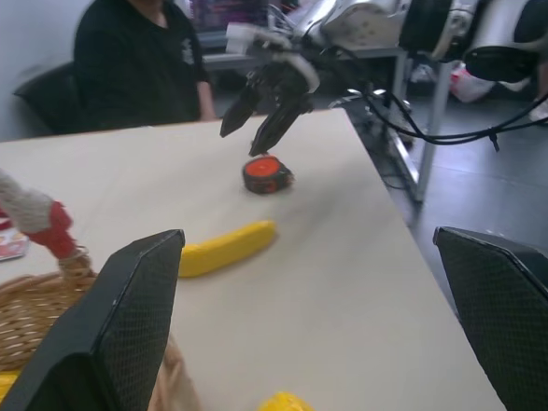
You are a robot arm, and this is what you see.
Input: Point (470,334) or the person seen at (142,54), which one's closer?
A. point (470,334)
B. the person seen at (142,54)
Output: A
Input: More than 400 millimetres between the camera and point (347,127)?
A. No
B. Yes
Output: B
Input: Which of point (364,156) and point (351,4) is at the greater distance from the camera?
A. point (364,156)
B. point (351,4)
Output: A
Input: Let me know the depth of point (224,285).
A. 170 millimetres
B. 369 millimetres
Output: B
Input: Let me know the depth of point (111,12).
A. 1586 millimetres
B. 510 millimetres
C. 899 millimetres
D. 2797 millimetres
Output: C
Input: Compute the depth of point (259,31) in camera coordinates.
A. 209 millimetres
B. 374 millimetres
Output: B
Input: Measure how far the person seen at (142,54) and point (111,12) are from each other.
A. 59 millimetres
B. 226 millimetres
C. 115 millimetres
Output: C
